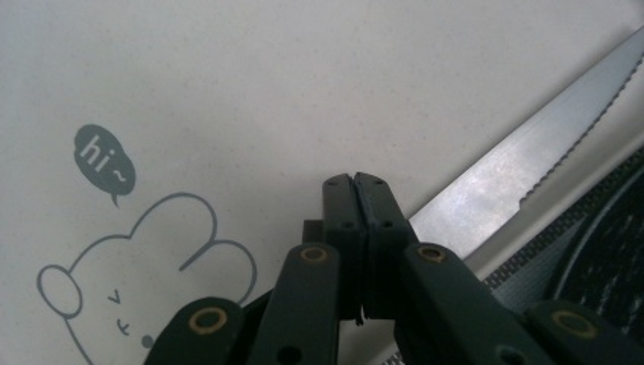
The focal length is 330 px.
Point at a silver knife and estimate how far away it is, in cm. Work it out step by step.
Location: (477, 203)
Edge pixels: (522, 123), (557, 164)
Apparent size = √((557 − 522)² + (164 − 123)²) = 54 px
Actual size ≈ 1.7 cm
Distance from the camera = focal length × actual size / apparent size = 330 × 1.7 / 54 = 10.4 cm
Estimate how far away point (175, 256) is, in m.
0.119
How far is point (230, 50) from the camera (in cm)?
12.2
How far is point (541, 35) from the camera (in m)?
0.111
